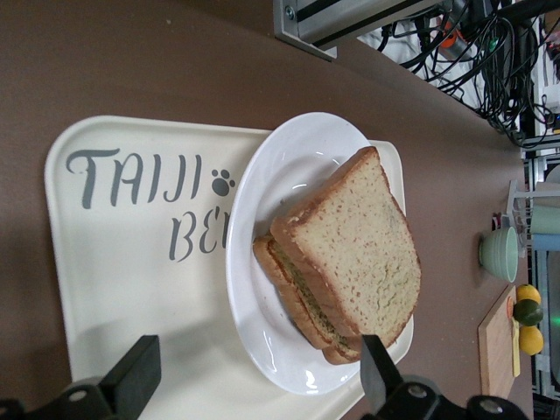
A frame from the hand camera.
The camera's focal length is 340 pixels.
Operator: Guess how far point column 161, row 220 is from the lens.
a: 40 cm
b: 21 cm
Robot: b
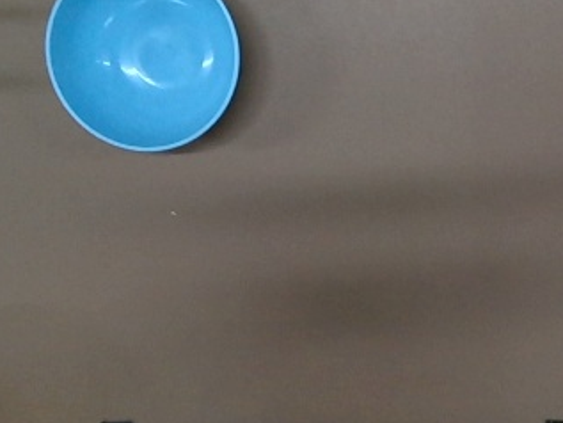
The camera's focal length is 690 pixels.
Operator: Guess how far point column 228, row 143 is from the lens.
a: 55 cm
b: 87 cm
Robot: a
